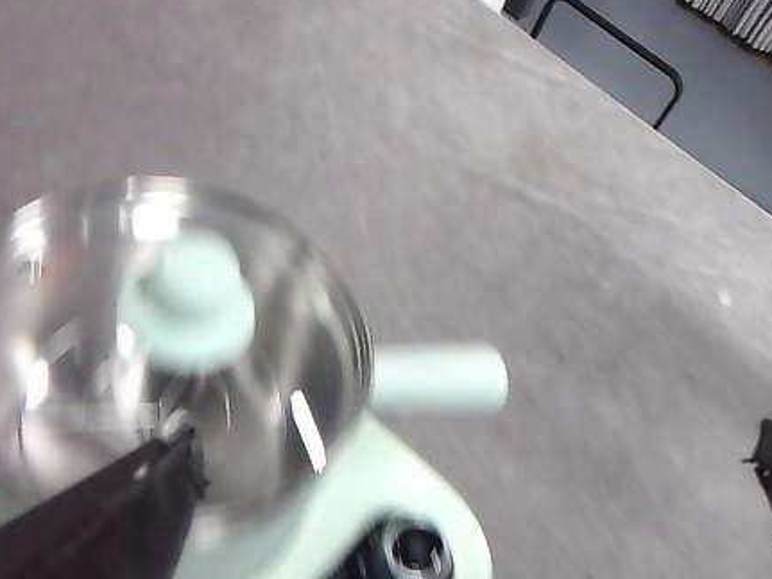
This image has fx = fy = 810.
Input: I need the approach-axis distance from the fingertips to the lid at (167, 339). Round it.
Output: 16 cm more.
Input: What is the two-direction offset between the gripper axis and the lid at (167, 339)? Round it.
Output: Move 12 cm left and 6 cm down.
